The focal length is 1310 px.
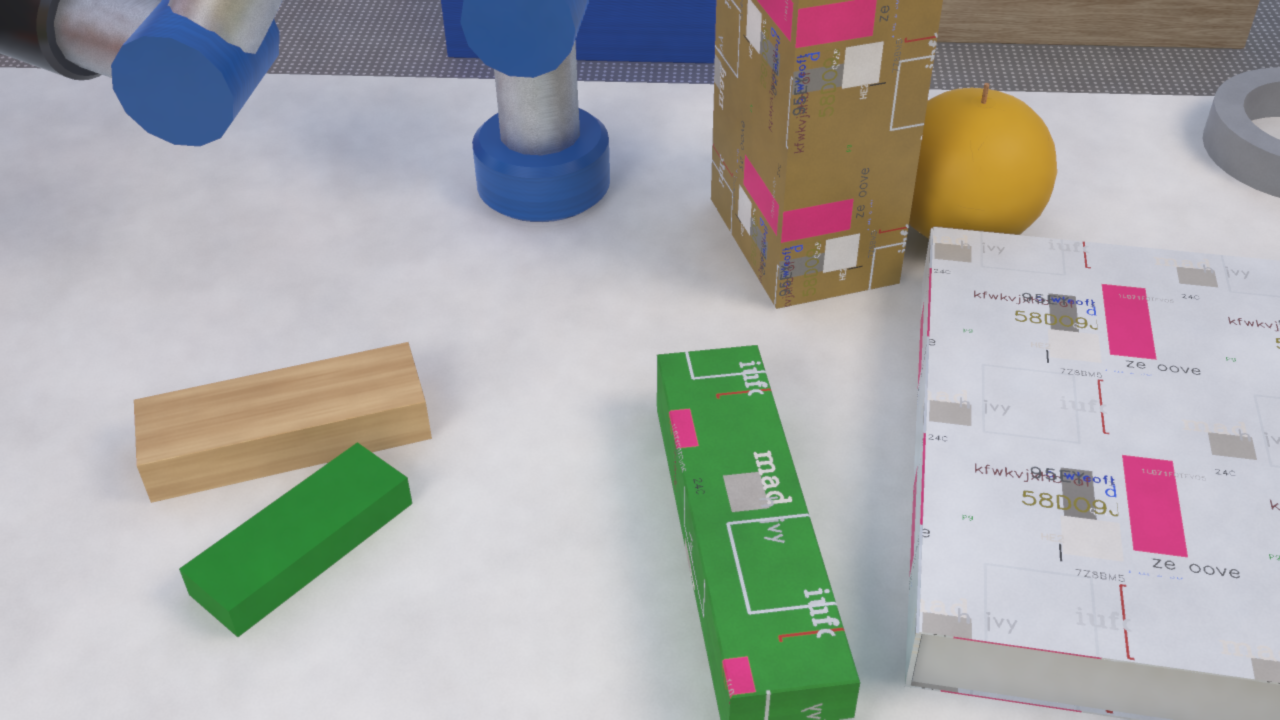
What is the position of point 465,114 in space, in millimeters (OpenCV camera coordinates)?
(-105, -148, 789)

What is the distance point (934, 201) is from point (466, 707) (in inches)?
13.17

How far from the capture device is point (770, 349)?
0.626 metres

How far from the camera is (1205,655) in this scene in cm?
45.3

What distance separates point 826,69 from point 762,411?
151 mm

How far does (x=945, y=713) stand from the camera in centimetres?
47.6

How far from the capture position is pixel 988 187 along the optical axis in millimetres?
631

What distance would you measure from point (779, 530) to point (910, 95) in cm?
21.5

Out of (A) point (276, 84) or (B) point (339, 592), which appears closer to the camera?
(B) point (339, 592)

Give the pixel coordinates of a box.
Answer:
[751,543]

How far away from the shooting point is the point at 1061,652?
1.494ft

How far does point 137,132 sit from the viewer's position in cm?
77.8

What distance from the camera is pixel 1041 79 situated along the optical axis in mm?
2654

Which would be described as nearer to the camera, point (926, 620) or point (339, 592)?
point (926, 620)

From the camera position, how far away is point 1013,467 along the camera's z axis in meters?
0.521

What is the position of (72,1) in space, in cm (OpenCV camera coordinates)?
(-26.5, -16.7, 61.2)

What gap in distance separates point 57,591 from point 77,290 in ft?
0.655

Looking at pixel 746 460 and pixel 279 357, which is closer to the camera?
pixel 746 460
